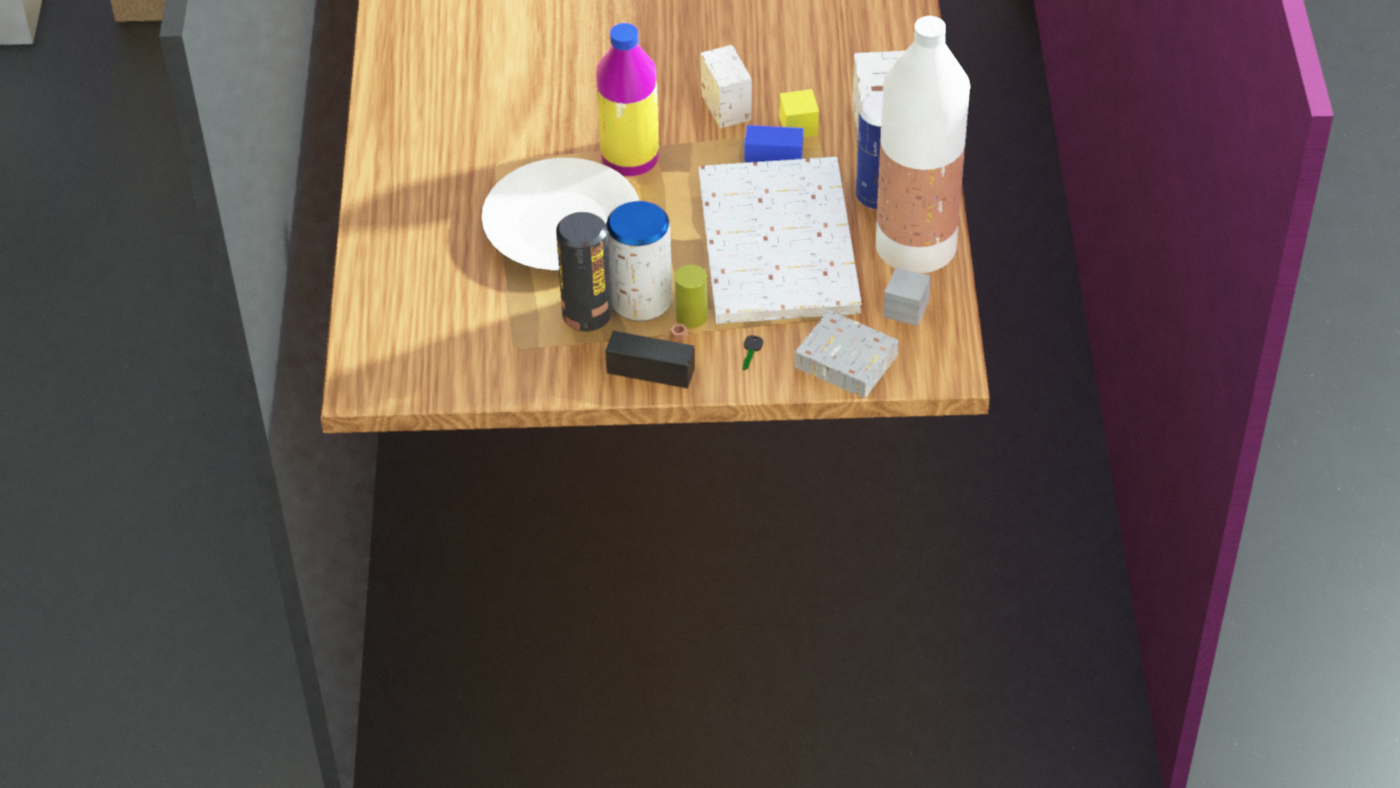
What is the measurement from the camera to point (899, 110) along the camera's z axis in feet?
8.950

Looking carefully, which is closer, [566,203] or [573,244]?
[573,244]

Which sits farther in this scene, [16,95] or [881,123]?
[16,95]

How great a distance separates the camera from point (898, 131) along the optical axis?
108.26 inches

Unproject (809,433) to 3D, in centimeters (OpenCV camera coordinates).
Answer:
(15.4, 5.5, 376.7)

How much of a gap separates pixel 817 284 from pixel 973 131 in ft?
4.504

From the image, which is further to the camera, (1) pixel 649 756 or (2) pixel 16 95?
(2) pixel 16 95

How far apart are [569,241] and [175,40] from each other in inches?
20.54

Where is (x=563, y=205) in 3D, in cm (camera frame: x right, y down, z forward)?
(-15.1, -20.8, 296.2)

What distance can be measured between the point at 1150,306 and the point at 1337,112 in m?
0.987

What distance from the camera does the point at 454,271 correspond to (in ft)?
9.528

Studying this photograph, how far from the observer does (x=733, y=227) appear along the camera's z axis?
114.96 inches

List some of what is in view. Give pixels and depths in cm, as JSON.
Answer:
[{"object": "box", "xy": [846, 353], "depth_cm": 278.2}]

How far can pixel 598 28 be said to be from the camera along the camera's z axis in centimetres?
316.4

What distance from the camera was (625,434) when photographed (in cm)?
377.1

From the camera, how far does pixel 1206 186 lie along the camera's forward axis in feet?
9.777

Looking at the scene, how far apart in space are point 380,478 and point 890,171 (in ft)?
3.869

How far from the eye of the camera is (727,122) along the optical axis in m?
3.043
